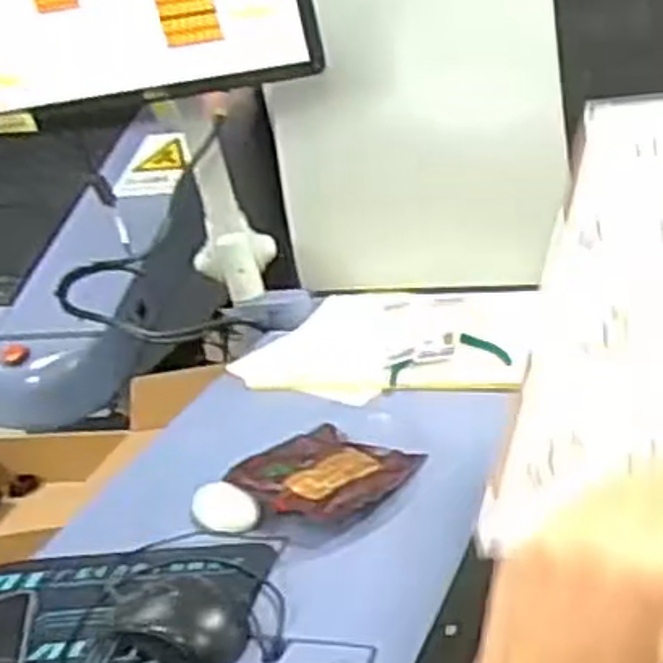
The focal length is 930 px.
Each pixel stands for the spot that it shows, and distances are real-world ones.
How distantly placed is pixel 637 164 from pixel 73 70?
70.5cm

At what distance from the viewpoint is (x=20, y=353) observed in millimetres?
1819

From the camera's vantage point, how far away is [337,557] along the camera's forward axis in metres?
0.738

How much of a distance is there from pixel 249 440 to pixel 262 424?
0.024 metres

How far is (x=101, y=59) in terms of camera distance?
1090 millimetres

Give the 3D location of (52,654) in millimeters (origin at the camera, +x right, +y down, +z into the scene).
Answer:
(-186, 223, 696)

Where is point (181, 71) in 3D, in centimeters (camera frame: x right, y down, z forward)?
(-15.9, -29.2, 109.6)

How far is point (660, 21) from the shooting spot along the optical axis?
1052 mm

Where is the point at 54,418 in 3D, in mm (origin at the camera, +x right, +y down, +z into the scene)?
(-491, 158, 1845)

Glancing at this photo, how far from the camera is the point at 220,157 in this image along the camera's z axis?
1.194m

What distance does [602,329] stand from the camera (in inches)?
19.77

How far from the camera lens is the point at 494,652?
372 millimetres

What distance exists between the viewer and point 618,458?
1.460 feet

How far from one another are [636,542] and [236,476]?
0.568 m

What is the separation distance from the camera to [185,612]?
0.664 m
